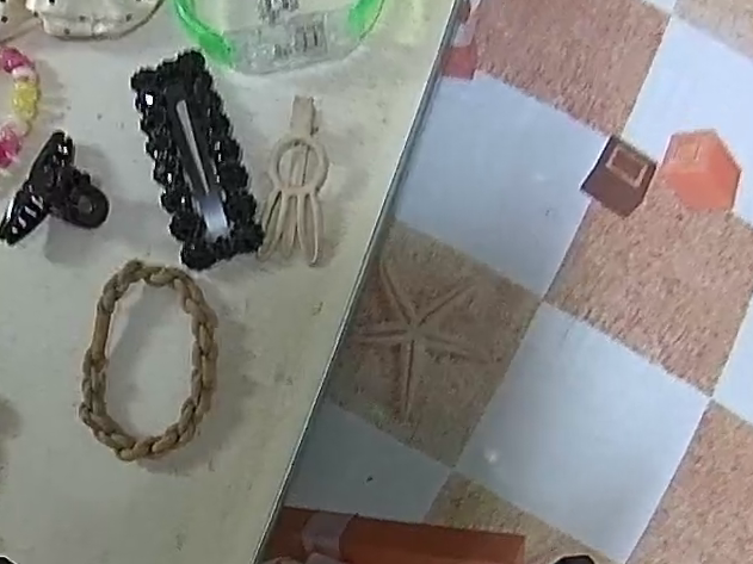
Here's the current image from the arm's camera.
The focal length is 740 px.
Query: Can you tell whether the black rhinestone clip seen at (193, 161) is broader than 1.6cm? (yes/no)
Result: Yes
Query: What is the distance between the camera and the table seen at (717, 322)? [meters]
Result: Roughly 0.216m
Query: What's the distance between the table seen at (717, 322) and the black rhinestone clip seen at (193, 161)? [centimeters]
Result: Roughly 18.4cm
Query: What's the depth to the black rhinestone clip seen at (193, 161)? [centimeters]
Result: Roughly 23.4cm
